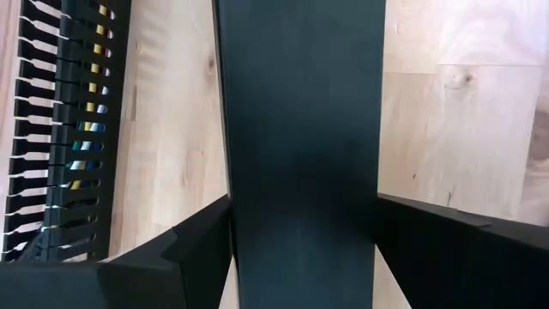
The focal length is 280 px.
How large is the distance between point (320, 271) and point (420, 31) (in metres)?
0.134

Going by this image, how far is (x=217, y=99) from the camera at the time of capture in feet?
0.626

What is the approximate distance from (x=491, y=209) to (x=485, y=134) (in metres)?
0.037

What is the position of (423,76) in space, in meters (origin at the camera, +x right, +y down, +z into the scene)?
(0.079, -0.042, 0.147)

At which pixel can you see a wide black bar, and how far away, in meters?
(299, 147), 0.086 meters

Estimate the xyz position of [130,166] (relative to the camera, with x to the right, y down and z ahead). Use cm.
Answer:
(-11.5, 0.8, 21.9)

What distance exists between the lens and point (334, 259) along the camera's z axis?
9.5 centimetres

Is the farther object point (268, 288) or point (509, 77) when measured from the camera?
point (509, 77)

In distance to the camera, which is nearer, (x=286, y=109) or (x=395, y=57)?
(x=286, y=109)

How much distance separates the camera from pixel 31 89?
8.08 inches

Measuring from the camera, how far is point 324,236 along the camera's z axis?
0.304 feet

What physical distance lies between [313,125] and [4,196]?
347mm

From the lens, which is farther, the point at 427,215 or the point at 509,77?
the point at 509,77

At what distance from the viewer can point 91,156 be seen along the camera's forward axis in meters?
0.205

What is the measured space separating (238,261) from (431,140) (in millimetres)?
117

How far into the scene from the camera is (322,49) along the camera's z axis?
0.081 metres

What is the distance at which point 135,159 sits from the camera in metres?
0.217

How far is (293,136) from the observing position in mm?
85
